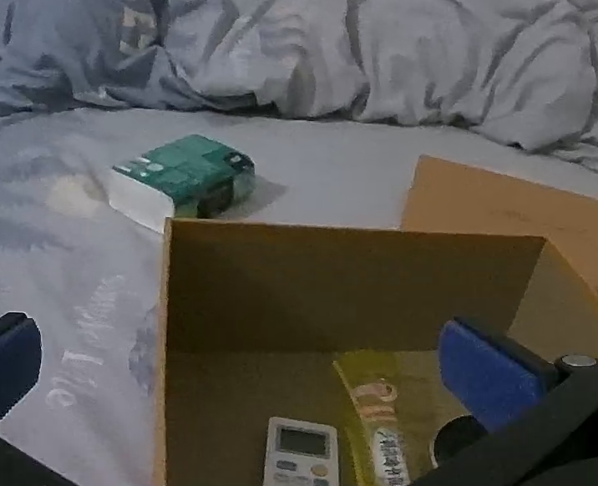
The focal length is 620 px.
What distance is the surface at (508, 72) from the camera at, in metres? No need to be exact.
0.99 metres.
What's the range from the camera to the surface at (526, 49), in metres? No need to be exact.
0.99 metres.
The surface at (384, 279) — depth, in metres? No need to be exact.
0.42 metres.
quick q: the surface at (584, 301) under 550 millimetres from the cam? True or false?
True.
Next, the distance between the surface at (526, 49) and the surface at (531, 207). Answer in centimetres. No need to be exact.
48 centimetres.
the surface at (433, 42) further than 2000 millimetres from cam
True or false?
False.
